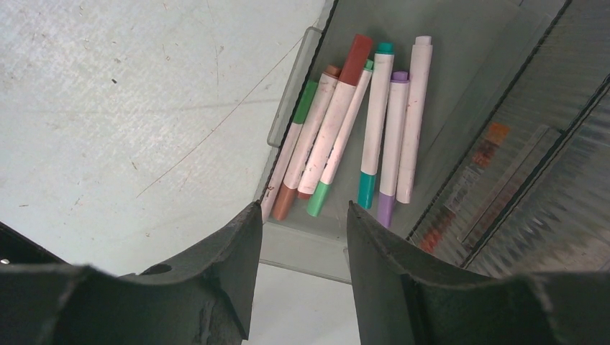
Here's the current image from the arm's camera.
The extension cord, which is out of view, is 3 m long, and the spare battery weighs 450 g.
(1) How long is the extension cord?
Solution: 3 m
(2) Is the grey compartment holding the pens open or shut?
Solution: It is open
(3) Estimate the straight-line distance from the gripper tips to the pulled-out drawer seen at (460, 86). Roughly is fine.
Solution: Approx. 16 cm
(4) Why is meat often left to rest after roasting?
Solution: Resting helps the meat hold on to its juices when it is sliced.
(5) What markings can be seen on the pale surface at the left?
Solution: Scratches and small dark specks
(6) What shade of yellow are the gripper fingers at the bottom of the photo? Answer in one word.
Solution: Black
